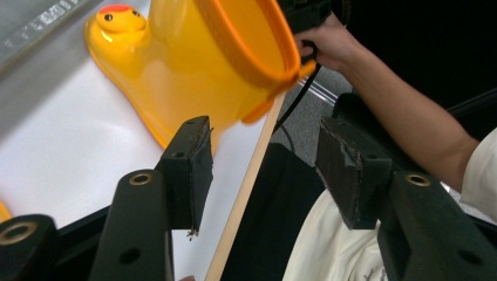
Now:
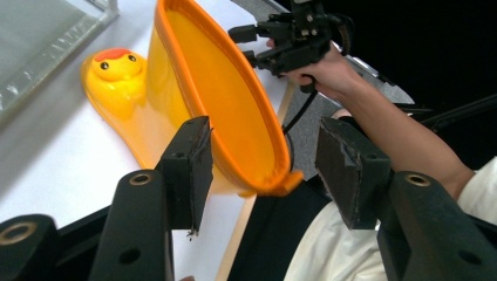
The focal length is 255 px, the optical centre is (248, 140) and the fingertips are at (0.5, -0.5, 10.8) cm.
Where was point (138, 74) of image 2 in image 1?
[142, 29]
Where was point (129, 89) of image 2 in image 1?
[133, 42]
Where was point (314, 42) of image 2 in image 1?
[315, 3]
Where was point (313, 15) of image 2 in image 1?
out of view
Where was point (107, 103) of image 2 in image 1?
[110, 56]
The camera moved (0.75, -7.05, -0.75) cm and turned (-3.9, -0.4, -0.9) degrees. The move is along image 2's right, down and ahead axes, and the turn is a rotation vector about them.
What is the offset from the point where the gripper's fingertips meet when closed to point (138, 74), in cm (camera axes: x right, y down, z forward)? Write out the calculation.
In image 1: (142, 29)
Lens distortion: small
With the camera's turn undone = (142, 29) rotated by (3.9, 0.4, 0.9) degrees = (143, 6)
Disparity in y = 6 − 74 = -68 px
Pixels from centre = 6 − 140 = -134 px
Depth = (focal length × move down − pixels from centre × move ahead) / disparity = (255 × (-7.05) − (-134) × (-0.75)) / (-68) = (-1797.75 − 100.5) / (-68) = -1898.25 / (-68) = 27.9 cm
Right of the camera = (x − centre x) × depth / focal length = (138 − 248) × 27.9 / 255 = -12.0 cm
Down from the camera = (y − centre y) × depth / focal length = (74 − 140) × 27.9 / 255 = -7.2 cm
Offset = (right, down, depth) − fingertips = (-12.0, -7.2, 27.9) − (0.5, -0.5, 10.8) = (-12.5, -6.7, 17.1) cm
Between the fingers? no
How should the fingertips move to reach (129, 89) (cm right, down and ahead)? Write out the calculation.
In image 1: (133, 42)
Lens distortion: small
With the camera's turn undone = (133, 42) rotated by (3.9, 0.4, 0.9) degrees = (134, 20)
Disparity in y = 20 − 89 = -69 px
Pixels from centre = 20 − 140 = -120 px
Depth = (focal length × move down − pixels from centre × move ahead) / disparity = (255 × (-7.05) − (-120) × (-0.75)) / (-69) = (-1797.75 − 90) / (-69) = -1887.75 / (-69) = 27.4 cm
Right of the camera = (x − centre x) × depth / focal length = (129 − 248) × 27.4 / 255 = -12.8 cm
Down from the camera = (y − centre y) × depth / focal length = (89 − 140) × 27.4 / 255 = -5.5 cm
Offset = (right, down, depth) − fingertips = (-12.8, -5.5, 27.4) − (0.5, -0.5, 10.8) = (-13.3, -5.0, 16.6) cm
Between the fingers? no
